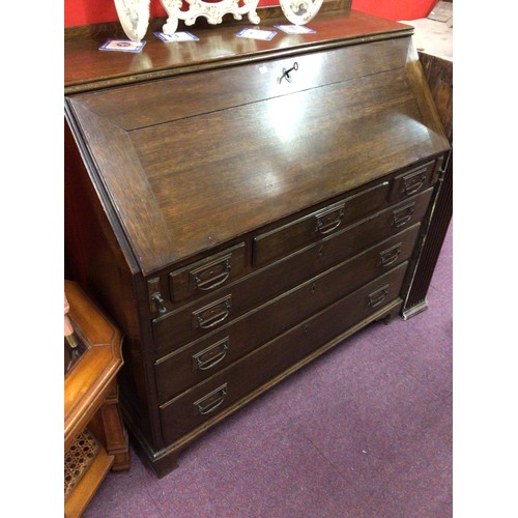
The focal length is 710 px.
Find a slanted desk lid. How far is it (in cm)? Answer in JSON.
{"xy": [250, 143], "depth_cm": 181.6}
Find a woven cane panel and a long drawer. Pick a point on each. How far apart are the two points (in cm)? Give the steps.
Woven cane panel: pixel (79, 459), depth ≈ 203.3 cm
Long drawer: pixel (281, 276), depth ≈ 195.8 cm
Offset in the image plane ≈ 78.0 cm
Depth offset = 203.3 − 195.8 = 7.5 cm
Distance = √(offset in the image plane² + depth offset²) = √(78.0² + 7.5²) = 78.4 cm
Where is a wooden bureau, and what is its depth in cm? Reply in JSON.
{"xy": [243, 205], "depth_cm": 176.6}
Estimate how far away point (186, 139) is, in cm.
173.5
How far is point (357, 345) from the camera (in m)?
2.602
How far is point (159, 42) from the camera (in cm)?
184.4
